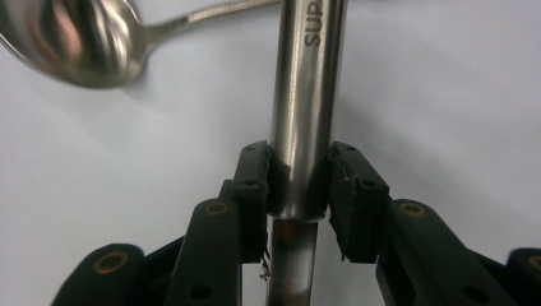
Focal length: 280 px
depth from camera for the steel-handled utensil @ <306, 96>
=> About 9.2 cm.
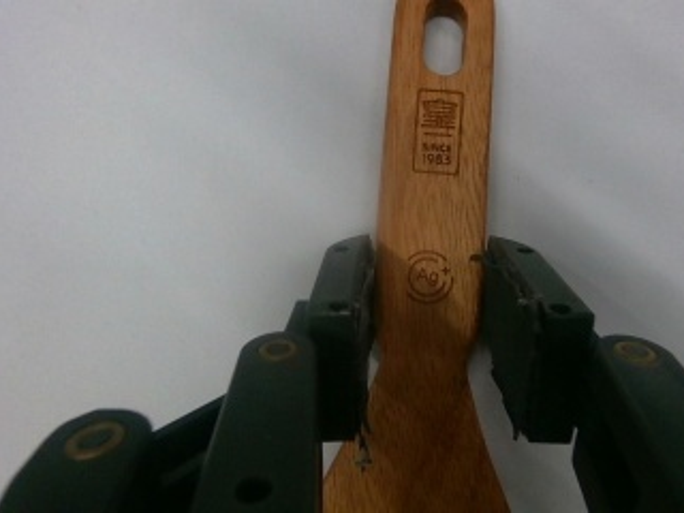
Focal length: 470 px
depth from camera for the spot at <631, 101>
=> About 11.2 cm.
